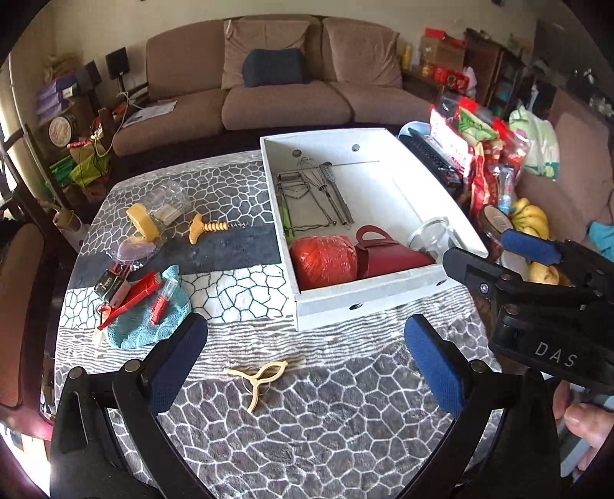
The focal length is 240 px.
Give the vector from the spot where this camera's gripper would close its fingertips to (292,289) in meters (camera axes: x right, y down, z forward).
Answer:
(-0.013, 0.011, 0.125)

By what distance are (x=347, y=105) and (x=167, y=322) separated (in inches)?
45.88

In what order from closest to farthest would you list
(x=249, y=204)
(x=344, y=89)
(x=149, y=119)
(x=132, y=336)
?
(x=132, y=336) < (x=249, y=204) < (x=149, y=119) < (x=344, y=89)

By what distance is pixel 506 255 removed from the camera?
1.041 feet

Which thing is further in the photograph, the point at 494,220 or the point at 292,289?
the point at 494,220

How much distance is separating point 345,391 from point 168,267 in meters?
0.36

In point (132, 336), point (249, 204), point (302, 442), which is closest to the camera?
point (302, 442)

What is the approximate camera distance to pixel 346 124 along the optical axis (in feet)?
3.50

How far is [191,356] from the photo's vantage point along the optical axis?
8.8 cm

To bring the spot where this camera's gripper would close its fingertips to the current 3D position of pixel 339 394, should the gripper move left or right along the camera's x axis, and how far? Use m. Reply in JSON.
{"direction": "right", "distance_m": 0.046}

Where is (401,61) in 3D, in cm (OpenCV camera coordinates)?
(78.4, -151.2, 137.1)

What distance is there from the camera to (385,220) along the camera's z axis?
461 millimetres

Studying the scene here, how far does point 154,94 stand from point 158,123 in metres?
0.56

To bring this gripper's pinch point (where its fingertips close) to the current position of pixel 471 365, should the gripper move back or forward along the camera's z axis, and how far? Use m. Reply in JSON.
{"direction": "back", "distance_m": 0.064}

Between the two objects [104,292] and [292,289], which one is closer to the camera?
[292,289]

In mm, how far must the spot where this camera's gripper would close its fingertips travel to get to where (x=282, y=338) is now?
210

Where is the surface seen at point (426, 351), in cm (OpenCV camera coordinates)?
(5.3, 4.5, 8.6)

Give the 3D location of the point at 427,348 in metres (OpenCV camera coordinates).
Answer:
(0.053, 0.044, 0.086)

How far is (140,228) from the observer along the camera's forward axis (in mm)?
373

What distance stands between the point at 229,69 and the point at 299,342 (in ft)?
4.82

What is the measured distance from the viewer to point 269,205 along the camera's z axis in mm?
483

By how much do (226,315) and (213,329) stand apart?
1.17 inches

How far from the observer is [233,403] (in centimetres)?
25.2

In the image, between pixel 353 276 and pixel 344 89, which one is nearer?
pixel 353 276

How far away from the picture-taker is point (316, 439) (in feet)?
0.75

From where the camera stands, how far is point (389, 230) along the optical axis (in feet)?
1.46

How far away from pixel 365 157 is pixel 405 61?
1.64m
